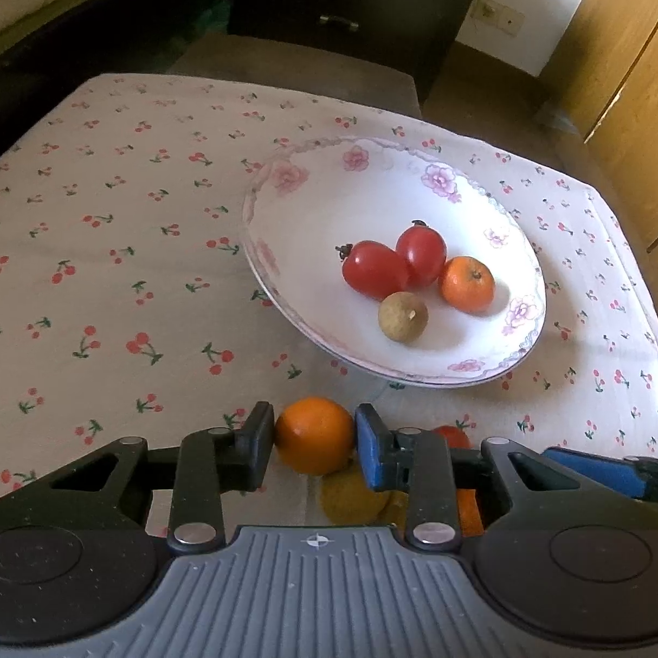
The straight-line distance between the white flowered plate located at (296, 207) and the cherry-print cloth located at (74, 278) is 138 millimetres.
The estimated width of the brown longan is 26 millimetres.
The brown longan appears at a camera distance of 193 millimetres.
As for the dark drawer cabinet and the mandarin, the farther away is the dark drawer cabinet.
